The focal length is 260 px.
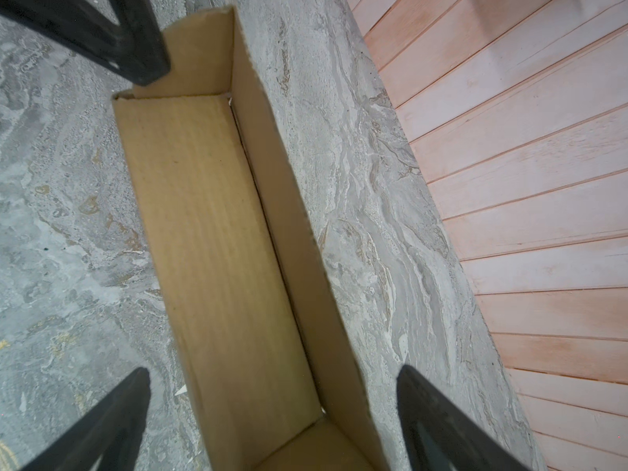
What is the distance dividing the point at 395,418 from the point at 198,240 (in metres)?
0.367

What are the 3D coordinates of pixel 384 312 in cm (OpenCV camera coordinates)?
(9.3, 9.9, 38.7)

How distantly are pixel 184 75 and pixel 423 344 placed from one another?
44.2cm

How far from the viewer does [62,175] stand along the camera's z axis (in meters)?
0.187

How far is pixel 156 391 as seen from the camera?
8.04 inches

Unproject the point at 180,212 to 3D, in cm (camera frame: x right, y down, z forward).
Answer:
(-5.7, -0.9, 10.4)

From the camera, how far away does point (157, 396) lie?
20.4 cm

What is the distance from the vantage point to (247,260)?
11.7 cm

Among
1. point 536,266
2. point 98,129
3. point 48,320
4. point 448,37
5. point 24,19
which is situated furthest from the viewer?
point 536,266

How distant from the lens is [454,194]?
50.6 cm

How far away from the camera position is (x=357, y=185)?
1.331 feet

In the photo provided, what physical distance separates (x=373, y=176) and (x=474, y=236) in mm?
218

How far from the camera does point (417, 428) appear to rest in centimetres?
9.0

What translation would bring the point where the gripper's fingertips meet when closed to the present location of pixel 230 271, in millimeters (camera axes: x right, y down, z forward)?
(-21, -34, 19)

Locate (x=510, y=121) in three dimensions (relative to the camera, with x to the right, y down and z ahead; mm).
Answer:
(276, -155, 427)

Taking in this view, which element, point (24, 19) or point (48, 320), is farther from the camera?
point (48, 320)

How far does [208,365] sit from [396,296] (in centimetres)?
34.5

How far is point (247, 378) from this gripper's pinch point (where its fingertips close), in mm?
22

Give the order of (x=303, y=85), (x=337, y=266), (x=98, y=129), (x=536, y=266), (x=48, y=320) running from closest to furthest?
(x=48, y=320)
(x=98, y=129)
(x=337, y=266)
(x=303, y=85)
(x=536, y=266)

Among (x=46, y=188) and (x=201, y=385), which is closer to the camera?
(x=201, y=385)

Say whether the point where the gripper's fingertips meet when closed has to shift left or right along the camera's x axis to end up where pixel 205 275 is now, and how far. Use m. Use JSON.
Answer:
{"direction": "left", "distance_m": 0.031}

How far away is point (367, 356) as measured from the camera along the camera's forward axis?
0.353 meters

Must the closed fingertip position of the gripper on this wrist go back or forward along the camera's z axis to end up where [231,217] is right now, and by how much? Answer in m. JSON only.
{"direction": "forward", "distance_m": 0.022}

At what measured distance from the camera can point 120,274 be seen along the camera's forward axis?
0.202 metres

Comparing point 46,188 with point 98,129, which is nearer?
point 46,188

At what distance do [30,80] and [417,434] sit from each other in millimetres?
338

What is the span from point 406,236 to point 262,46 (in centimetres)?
34.0
